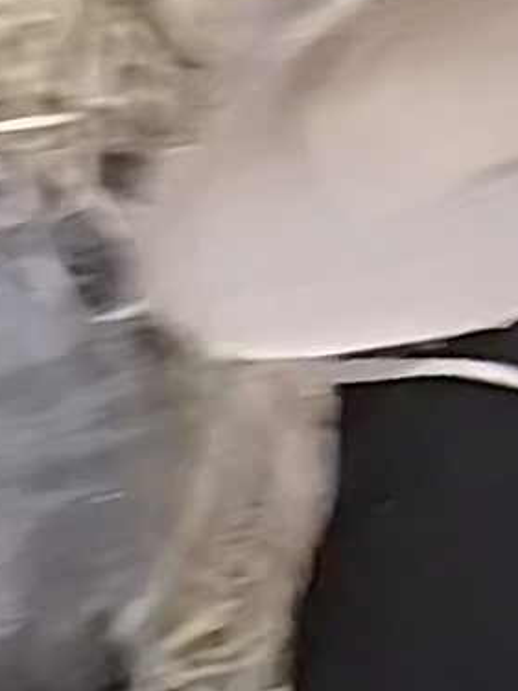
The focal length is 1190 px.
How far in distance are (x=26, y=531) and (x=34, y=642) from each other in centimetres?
6.0

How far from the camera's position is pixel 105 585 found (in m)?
0.707

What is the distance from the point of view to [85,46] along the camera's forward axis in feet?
2.547

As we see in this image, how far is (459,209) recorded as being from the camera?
406 millimetres

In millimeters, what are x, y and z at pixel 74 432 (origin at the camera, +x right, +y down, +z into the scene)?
(-103, 47, 695)

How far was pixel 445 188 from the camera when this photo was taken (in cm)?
40.4

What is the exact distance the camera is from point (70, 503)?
27.20 inches

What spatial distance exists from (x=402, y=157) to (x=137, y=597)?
39.9 cm

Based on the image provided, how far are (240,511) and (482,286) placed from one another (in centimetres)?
41.6

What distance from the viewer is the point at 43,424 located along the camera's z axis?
0.686m

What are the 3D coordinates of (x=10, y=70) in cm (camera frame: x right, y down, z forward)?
(-15.8, -17.6, 76.6)

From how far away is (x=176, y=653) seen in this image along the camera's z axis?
0.719 meters

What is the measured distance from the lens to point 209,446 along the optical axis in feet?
2.587

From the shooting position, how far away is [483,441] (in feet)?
1.433

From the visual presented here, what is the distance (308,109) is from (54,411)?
1.132ft

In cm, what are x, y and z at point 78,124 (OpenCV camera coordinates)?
(-11.8, -14.5, 78.4)
